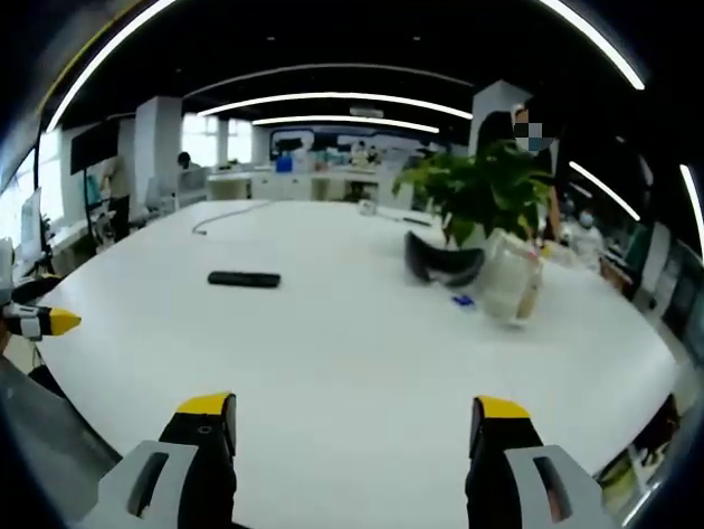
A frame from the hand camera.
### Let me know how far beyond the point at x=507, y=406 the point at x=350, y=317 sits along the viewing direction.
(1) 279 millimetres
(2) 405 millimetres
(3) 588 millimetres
1

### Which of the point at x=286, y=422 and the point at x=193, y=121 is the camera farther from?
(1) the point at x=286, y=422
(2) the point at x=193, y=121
2

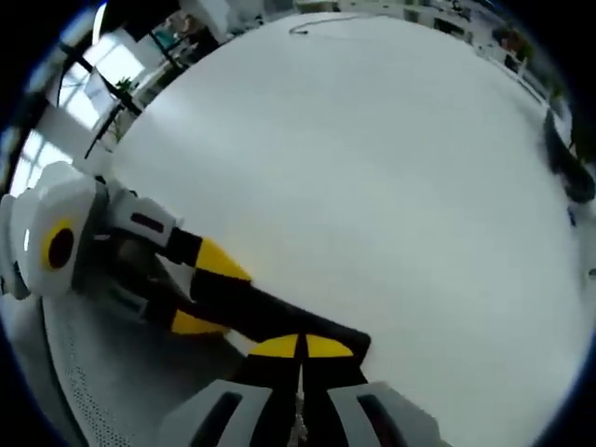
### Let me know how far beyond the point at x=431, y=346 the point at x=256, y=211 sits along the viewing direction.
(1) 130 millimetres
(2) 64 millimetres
2

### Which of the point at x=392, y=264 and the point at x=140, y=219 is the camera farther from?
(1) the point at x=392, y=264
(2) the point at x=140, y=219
1

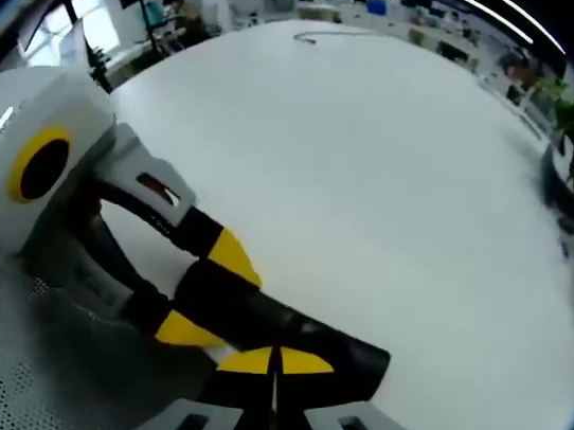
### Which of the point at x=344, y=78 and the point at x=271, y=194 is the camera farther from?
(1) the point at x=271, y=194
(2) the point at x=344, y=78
2

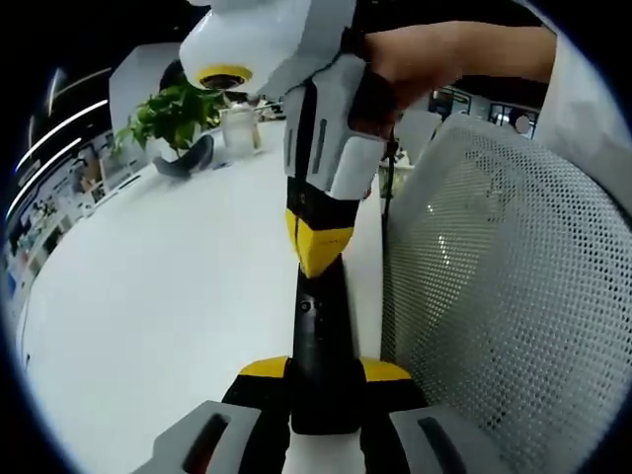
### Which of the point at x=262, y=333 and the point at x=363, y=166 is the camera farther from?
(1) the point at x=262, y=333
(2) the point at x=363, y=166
1

